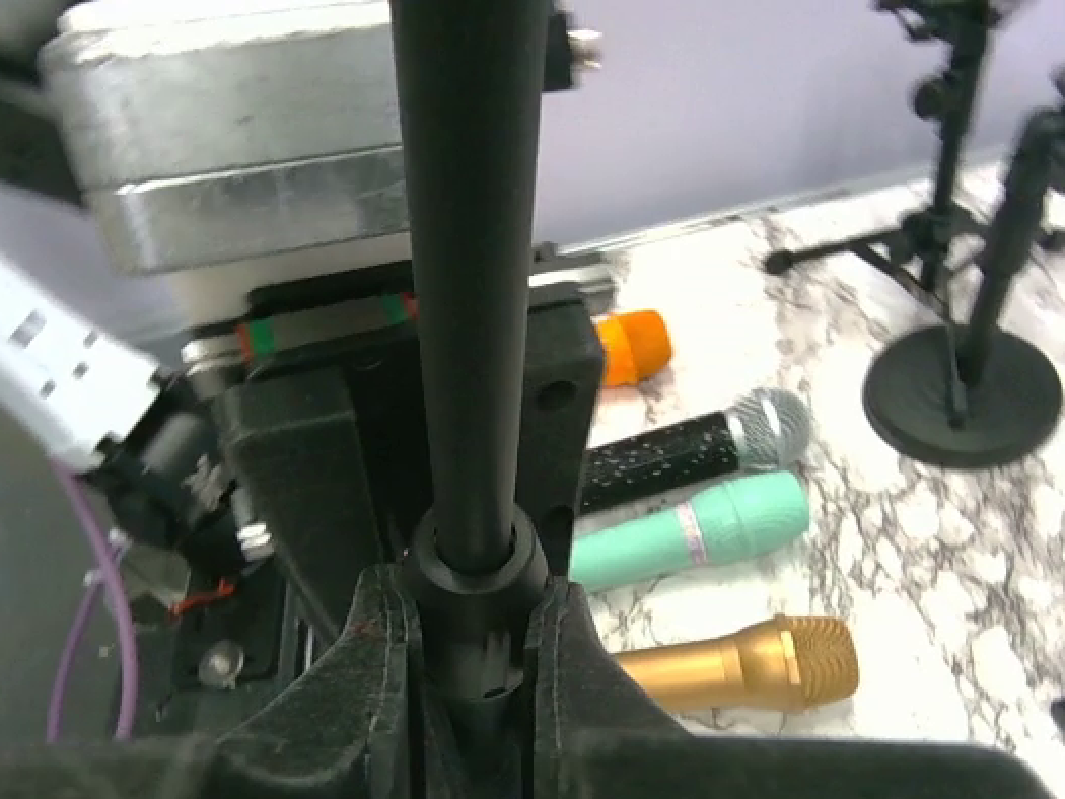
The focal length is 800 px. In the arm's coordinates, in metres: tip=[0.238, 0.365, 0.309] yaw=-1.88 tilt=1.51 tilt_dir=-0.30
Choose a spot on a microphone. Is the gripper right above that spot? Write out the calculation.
Microphone: pixel (741, 518)
Going straight down, the gripper lands at: (490, 596)
Gap right in the image ~ 0.082 m
Gap up in the image ~ 0.173 m
Image right, in the arm's axes = (cos(yaw), sin(yaw)) = (cos(-1.88), sin(-1.88)) = (-0.304, -0.953)
Image up, in the arm's axes = (-sin(yaw), cos(yaw)) = (0.953, -0.304)
Move = gap right * image right + gap up * image up = 0.082 * (-0.304, -0.953) + 0.173 * (0.953, -0.304) = (0.140, -0.131) m
Goal = tip + move = (0.238, 0.365) + (0.140, -0.131) = (0.378, 0.234) m
Length of the move = sqrt(0.140**2 + (-0.131)**2) = 0.192 m
Lined up (within 0.02 m)? 0.192 >= 0.02, so no
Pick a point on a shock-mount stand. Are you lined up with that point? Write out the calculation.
Shock-mount stand: pixel (948, 410)
Going straight down, the gripper lands at: (490, 596)
Gap right in the image ~ 0.213 m
Gap up in the image ~ 0.238 m
Image right, in the arm's axes = (cos(yaw), sin(yaw)) = (cos(-1.88), sin(-1.88)) = (-0.304, -0.953)
Image up, in the arm's axes = (-sin(yaw), cos(yaw)) = (0.953, -0.304)
Move = gap right * image right + gap up * image up = 0.213 * (-0.304, -0.953) + 0.238 * (0.953, -0.304) = (0.162, -0.275) m
Goal = tip + move = (0.238, 0.365) + (0.162, -0.275) = (0.400, 0.090) m
Length of the move = sqrt(0.162**2 + (-0.275)**2) = 0.319 m
Lined up (within 0.02 m)? 0.319 >= 0.02, so no
